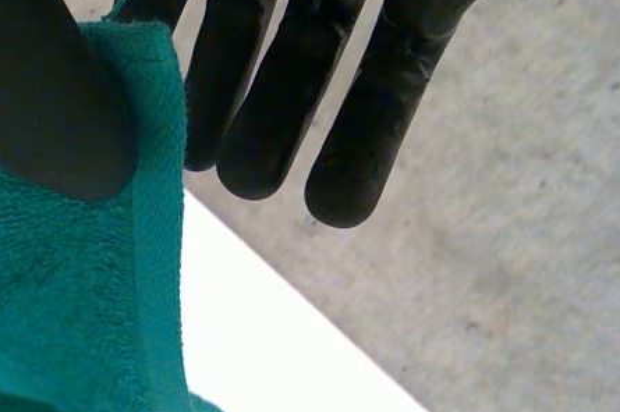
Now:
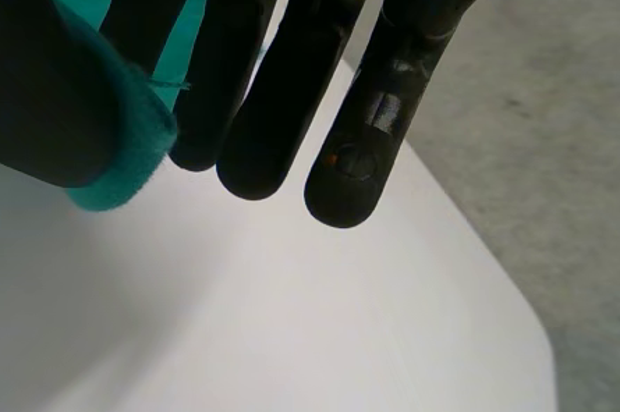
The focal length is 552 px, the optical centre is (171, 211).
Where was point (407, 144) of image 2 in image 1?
[385, 373]
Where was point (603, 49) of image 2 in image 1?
[537, 270]
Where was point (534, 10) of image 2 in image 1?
[465, 242]
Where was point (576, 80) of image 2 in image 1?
[522, 299]
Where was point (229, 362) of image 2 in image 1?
out of view
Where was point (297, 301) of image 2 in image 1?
out of view
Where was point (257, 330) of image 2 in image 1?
out of view
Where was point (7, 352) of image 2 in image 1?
out of view
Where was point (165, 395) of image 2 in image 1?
out of view
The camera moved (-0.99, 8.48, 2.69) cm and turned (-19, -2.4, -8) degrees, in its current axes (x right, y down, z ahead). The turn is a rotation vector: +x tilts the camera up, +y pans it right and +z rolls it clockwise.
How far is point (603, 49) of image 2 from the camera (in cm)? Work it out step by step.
Same point in image 1: (537, 270)
Lens distortion: too large to triangulate
Depth ~ 51.4 cm
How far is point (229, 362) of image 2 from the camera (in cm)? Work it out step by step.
Same point in image 1: out of view, so can't triangulate
Depth ~ 23.8 cm
